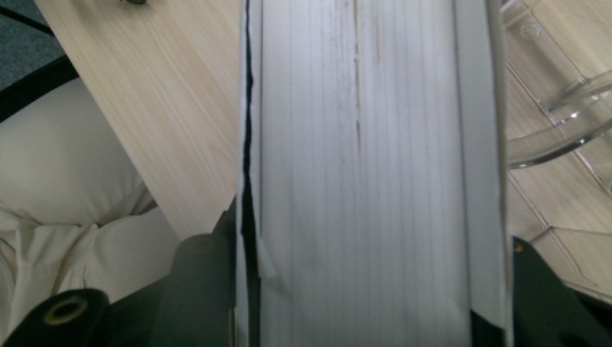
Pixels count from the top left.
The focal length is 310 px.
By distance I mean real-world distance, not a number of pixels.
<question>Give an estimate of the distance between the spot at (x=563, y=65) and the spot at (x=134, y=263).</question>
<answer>0.483 metres</answer>
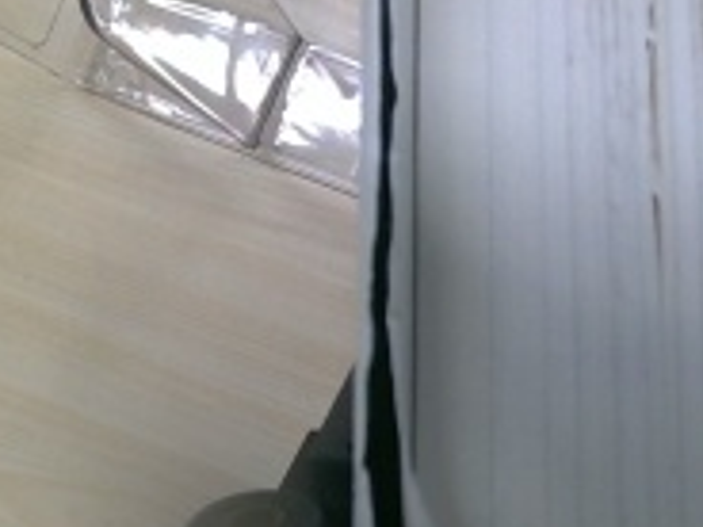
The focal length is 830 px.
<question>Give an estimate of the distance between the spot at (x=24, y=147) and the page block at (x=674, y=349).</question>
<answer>0.329 metres</answer>
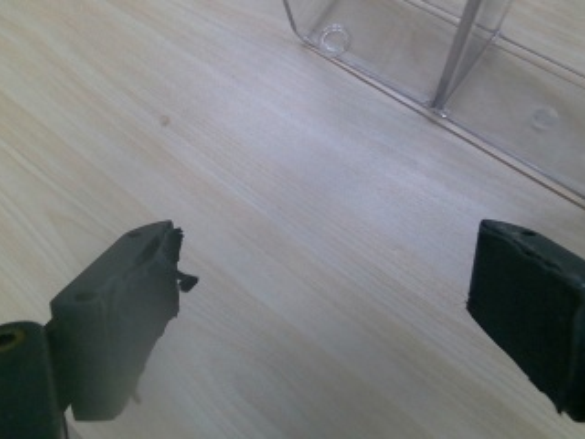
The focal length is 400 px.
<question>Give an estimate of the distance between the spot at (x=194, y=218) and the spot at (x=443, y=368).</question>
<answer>0.133 metres</answer>
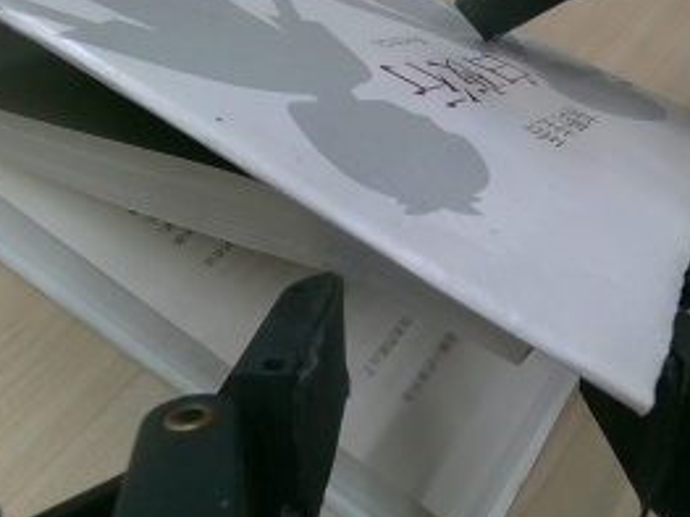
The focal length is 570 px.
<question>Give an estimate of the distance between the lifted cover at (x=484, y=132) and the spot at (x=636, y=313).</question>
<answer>0.041 metres</answer>
